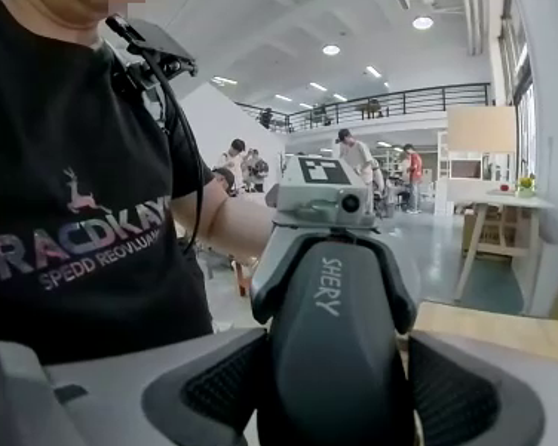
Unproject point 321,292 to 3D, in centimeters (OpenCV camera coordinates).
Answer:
(2.1, 3.6, 11.1)

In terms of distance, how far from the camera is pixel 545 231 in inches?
26.49

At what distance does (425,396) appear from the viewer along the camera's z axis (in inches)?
2.71

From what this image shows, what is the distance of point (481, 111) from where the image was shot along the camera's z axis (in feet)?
6.143

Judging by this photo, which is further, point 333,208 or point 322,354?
point 333,208

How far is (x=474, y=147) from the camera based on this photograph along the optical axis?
2.067m

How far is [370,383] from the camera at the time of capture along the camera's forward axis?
0.078 m

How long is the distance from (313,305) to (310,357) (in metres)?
0.025

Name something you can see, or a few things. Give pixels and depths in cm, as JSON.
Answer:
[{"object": "case", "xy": [327, 365], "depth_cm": 8.7}]

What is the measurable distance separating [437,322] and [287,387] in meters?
0.659

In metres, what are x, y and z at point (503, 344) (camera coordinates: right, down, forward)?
(0.573, 0.341, 0.355)

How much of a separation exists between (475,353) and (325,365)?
0.205 feet

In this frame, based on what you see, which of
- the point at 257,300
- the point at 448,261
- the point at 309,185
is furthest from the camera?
the point at 448,261

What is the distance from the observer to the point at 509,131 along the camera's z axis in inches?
65.19

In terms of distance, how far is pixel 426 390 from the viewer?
6.9 cm

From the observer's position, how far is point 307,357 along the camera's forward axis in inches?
3.58

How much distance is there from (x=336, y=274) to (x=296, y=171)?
127 mm

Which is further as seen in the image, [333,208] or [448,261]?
[448,261]
